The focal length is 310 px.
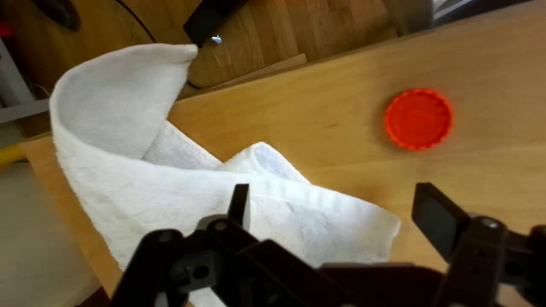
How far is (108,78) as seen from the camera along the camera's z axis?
0.627 feet

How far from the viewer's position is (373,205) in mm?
179

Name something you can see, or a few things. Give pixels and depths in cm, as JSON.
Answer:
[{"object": "table", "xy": [503, 170], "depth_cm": 15.8}]

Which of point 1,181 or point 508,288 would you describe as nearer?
point 508,288

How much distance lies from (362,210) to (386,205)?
2.1cm

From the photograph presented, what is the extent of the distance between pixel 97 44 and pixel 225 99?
1294mm

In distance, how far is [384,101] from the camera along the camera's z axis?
0.546 feet

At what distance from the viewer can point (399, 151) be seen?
0.571ft

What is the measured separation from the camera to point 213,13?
3.065ft

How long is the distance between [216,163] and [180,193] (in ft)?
0.176

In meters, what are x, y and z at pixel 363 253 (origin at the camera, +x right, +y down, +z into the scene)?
(0.051, 0.058, 0.184)

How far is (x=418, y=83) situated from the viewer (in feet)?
0.514

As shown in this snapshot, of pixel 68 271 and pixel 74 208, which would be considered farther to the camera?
pixel 68 271

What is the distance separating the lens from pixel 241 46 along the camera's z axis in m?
0.970

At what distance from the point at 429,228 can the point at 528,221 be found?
63mm

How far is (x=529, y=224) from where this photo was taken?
164 mm

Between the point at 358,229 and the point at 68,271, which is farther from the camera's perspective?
the point at 68,271

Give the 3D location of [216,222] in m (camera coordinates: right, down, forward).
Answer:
(-0.022, 0.025, 0.115)
